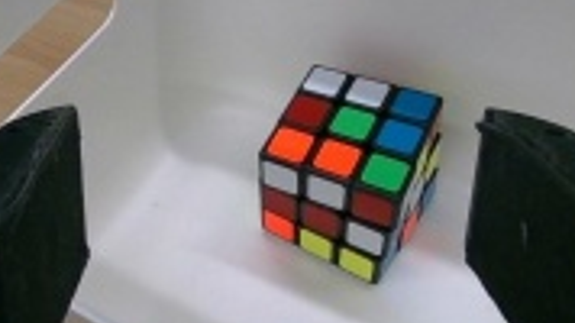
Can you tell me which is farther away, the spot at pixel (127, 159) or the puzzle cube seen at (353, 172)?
The spot at pixel (127, 159).
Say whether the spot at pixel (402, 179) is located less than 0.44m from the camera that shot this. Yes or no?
yes
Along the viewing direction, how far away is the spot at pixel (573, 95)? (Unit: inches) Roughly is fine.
I'd say 10in.
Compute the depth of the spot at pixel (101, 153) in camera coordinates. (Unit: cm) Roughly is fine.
Roughly 31cm from the viewpoint.
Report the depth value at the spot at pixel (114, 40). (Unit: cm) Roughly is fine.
29cm.
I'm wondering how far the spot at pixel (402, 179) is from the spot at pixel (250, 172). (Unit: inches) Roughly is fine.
It comes to 4in.
